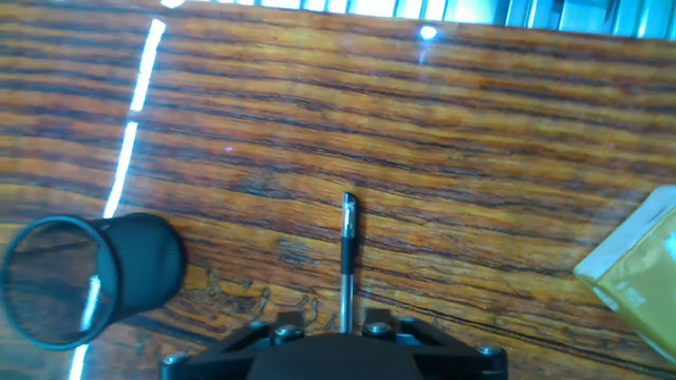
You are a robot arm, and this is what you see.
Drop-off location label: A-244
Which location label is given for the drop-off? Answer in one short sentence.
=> The drop-off location label is A-244.
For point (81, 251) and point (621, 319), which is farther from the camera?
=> Point (81, 251)
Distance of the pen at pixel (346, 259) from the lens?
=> About 38 cm
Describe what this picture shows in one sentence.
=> A view from above a glossy wood-grain surface shows a pen in the middle, a dark mesh cup on its side at the left, part of a yellowish package at the right, and black gripper parts at the bottom edge.
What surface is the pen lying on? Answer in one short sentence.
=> The pen is lying on a wooden surface.
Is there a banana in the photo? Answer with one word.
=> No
